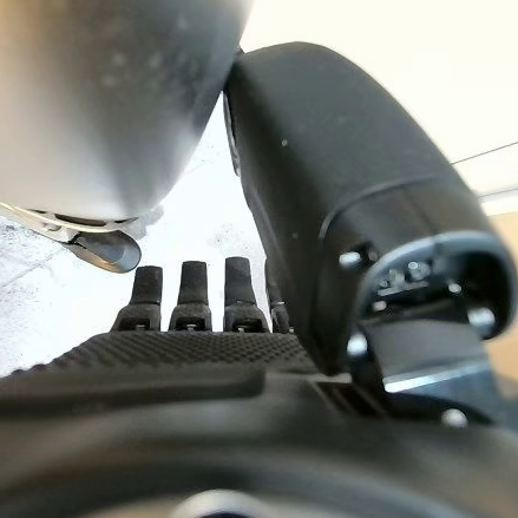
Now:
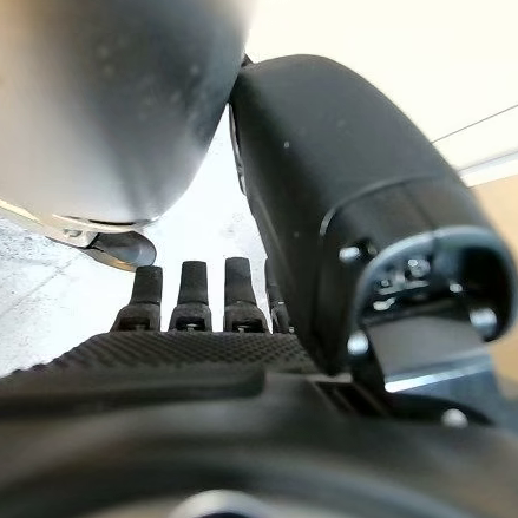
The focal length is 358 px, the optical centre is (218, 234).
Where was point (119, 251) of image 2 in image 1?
[103, 250]
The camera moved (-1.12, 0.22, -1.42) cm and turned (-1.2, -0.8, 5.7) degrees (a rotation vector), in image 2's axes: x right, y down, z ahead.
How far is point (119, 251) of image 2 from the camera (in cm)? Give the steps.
Same point in image 1: (103, 250)
Lens distortion: small
Corrected for the turn = (103, 250) rotated by (1.2, 0.8, -5.7) degrees = (110, 253)
Parallax in x = 110 - 119 = -9 px, too small to triangulate
Depth ~ 56.5 cm
